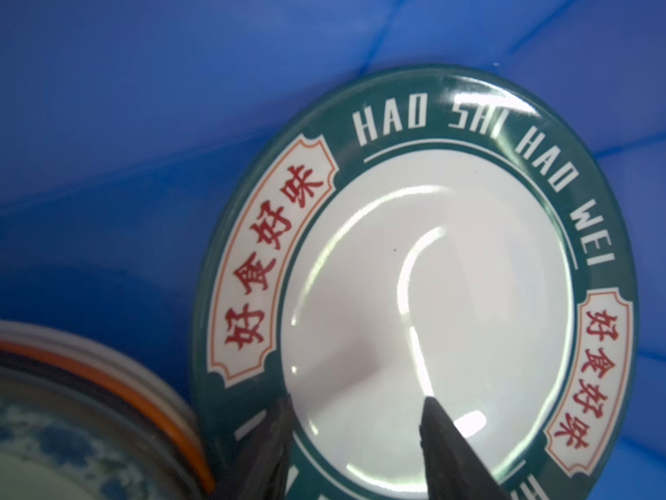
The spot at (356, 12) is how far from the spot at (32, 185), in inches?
4.1
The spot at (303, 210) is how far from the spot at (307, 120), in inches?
1.1
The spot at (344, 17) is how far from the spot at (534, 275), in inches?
4.9
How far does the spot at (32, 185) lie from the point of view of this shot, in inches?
3.7
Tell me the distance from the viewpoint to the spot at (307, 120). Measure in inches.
3.7
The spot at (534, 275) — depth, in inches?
4.9
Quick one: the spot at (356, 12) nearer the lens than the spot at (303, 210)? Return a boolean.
True
